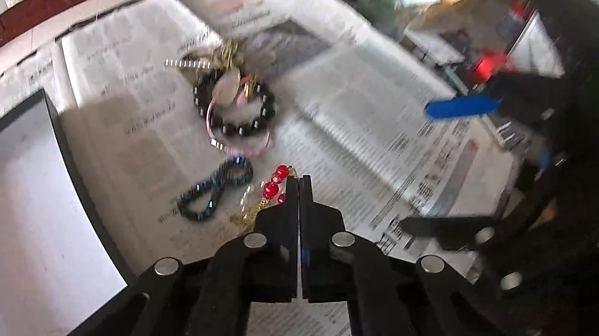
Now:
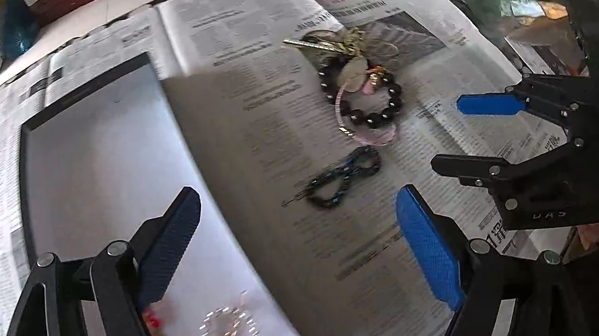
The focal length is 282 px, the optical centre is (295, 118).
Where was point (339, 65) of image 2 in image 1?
[213, 81]
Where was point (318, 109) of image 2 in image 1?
[192, 126]
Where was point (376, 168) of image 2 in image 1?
[249, 177]
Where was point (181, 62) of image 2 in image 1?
[75, 94]
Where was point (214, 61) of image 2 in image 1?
[102, 90]
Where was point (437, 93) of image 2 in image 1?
[317, 94]
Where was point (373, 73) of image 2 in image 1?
[245, 84]
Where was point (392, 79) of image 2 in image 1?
[265, 87]
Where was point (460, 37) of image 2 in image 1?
[350, 35]
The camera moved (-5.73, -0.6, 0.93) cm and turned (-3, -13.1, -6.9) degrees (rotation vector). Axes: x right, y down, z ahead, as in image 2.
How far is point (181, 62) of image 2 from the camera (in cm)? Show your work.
Same point in image 1: (75, 94)
Lens distortion: too large to triangulate
Depth by eye ≈ 28.4 cm
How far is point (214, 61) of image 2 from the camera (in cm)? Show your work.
Same point in image 1: (102, 90)
Lens distortion: too large to triangulate
Depth by eye ≈ 28.5 cm
